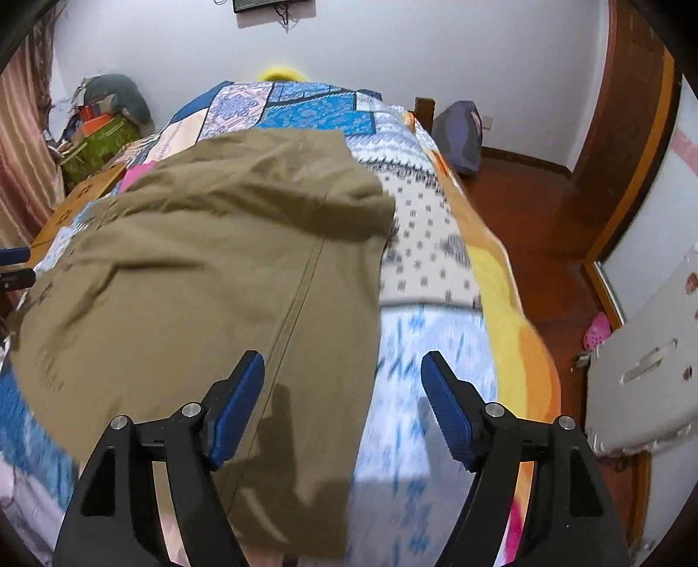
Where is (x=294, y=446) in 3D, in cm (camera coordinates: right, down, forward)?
(-2.6, 8.7, 13.0)

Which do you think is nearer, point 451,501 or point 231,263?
point 451,501

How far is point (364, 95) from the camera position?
0.527m

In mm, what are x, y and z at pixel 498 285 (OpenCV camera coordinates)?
(155, -4, 234)

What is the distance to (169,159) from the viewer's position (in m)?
0.271

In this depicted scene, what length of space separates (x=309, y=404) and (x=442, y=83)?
1684mm

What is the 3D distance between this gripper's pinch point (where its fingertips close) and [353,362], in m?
0.040

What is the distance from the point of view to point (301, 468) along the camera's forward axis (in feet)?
0.403

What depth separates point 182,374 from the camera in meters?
0.138

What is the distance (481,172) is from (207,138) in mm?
1534

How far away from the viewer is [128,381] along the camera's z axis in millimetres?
124

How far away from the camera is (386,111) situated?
0.457 m

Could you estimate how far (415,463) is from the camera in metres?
0.132

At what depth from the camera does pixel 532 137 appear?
130.1 cm

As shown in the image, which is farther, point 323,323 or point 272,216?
point 272,216

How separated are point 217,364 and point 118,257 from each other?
0.133m

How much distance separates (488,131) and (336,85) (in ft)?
3.293

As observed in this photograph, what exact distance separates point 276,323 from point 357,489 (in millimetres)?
116

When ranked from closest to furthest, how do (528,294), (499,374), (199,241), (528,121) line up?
(499,374), (199,241), (528,294), (528,121)

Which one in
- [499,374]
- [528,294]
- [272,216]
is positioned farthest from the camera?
[528,294]

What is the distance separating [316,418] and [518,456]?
0.378ft

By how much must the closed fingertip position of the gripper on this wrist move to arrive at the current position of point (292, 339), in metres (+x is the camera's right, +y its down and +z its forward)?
(-0.032, -0.005, 0.038)

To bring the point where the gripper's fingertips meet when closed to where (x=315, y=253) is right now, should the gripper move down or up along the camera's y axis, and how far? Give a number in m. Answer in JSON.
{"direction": "up", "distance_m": 0.064}

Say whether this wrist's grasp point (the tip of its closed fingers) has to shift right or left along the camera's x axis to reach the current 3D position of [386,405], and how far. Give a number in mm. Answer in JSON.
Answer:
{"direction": "right", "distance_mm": 27}

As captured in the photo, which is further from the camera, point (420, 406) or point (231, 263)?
point (231, 263)

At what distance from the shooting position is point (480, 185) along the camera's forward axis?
1254 mm

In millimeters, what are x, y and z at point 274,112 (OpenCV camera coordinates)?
(-161, -425, 537)
